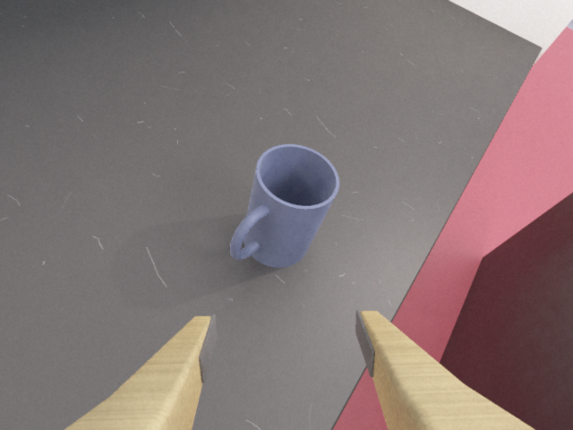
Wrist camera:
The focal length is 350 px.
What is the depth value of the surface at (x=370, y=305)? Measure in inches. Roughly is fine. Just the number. 15
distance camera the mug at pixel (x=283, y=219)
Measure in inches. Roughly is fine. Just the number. 12
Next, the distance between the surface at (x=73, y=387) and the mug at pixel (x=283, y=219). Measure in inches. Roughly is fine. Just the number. 8
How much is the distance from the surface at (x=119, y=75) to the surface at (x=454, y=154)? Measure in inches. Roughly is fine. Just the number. 21
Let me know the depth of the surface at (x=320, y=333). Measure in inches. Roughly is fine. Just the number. 13
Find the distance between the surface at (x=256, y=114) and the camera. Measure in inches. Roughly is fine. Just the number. 20
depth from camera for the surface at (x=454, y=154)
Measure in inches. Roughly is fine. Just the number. 22
